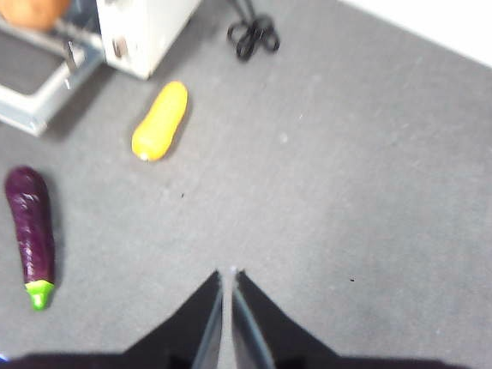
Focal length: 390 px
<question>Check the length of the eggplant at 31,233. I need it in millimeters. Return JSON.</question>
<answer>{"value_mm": 156}</answer>
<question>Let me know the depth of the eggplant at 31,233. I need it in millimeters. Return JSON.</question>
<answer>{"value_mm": 423}</answer>
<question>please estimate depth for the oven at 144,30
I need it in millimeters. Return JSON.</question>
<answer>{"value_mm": 475}</answer>
